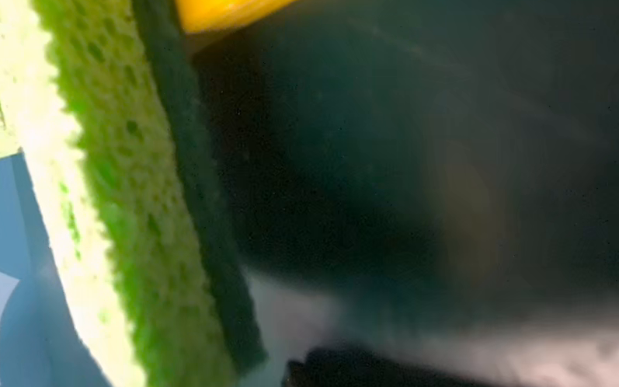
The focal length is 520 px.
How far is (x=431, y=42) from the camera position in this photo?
59 millimetres

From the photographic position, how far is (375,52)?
6.5 cm

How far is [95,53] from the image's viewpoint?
0.06 metres

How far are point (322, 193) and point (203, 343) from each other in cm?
2.6

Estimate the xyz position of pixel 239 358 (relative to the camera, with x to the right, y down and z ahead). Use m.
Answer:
(-0.011, 0.021, 0.079)

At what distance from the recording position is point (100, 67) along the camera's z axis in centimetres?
6.4

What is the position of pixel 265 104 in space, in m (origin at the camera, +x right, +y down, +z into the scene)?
(-0.008, -0.015, 0.089)

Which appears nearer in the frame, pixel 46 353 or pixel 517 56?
pixel 517 56

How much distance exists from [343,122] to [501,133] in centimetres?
2.3

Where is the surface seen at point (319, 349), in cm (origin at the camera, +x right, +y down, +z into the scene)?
(0.1, 2.4, 9.6)

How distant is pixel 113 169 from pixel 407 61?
0.04 m

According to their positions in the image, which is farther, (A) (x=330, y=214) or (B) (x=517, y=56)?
(A) (x=330, y=214)

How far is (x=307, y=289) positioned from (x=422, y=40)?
0.05m

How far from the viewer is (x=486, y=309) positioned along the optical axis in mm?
64

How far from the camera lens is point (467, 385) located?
70mm

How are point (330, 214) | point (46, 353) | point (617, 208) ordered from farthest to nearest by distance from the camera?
point (46, 353), point (330, 214), point (617, 208)

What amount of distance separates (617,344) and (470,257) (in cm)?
1.5

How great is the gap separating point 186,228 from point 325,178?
0.87 inches

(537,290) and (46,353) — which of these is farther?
(46,353)

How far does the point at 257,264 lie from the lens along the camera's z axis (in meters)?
0.11

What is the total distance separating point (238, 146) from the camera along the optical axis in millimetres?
100

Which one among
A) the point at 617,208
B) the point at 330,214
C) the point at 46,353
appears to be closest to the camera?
the point at 617,208

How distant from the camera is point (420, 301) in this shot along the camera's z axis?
72 millimetres
